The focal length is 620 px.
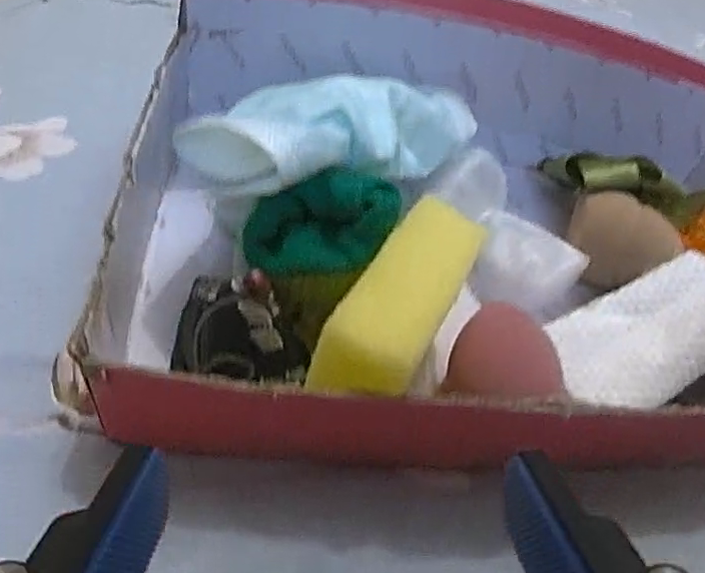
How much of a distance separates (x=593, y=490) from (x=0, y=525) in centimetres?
19.3

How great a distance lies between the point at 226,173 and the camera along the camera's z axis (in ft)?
0.593

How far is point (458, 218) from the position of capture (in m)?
0.186

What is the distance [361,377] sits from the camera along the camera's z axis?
15.4cm

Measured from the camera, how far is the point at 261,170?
0.170 m

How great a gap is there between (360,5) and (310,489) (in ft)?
0.617

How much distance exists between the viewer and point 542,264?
23.4cm

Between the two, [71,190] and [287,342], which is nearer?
[287,342]

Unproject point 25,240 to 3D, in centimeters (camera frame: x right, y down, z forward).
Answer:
(-12.8, -1.8, 21.6)

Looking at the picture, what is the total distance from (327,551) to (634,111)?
247 millimetres

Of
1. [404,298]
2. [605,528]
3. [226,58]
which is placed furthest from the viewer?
[226,58]

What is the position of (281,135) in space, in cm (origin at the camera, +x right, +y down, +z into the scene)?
(-2.0, -4.2, 16.7)

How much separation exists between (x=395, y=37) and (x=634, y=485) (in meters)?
0.205

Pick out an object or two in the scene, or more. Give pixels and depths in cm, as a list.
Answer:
- rolled white towel (653, 338): 20.1 cm
- green knit (321, 218): 18.2 cm
- pale blue cloth (327, 134): 17.8 cm
- red cardboard box (458, 419): 15.9 cm
- pink puff (504, 360): 18.4 cm
- yellow sponge (398, 300): 15.5 cm

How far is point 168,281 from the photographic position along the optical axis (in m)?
0.220

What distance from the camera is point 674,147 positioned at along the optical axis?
0.292 m

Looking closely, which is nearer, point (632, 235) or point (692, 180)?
point (632, 235)

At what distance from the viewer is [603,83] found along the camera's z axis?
10.39 inches
